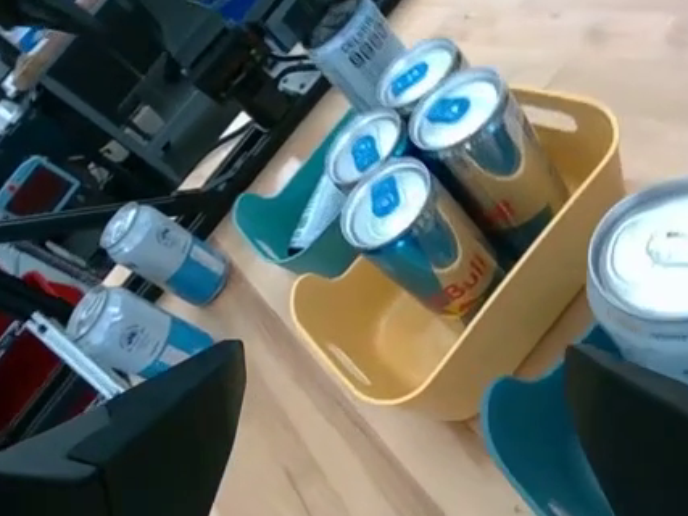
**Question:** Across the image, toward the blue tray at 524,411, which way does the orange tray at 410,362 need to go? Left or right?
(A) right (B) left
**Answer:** A

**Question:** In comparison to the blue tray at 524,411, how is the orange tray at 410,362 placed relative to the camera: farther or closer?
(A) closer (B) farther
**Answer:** B

